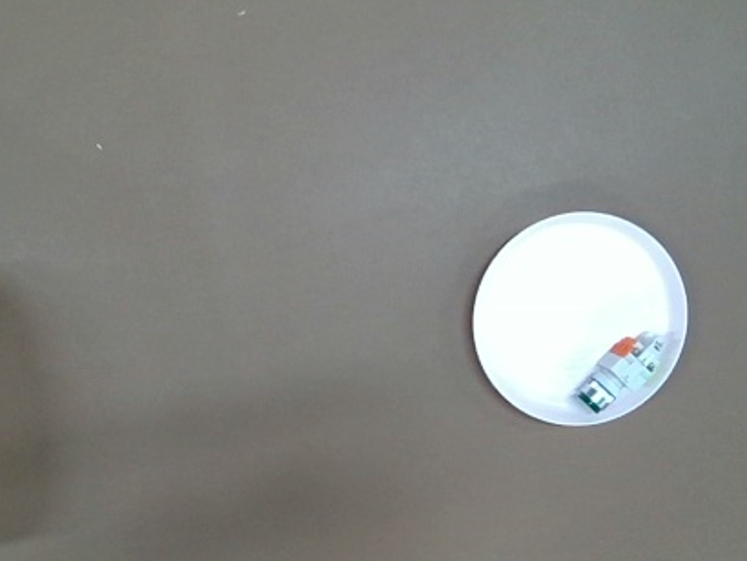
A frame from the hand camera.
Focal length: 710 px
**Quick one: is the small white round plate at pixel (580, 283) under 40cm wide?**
yes

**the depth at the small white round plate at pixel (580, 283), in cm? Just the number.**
61.5

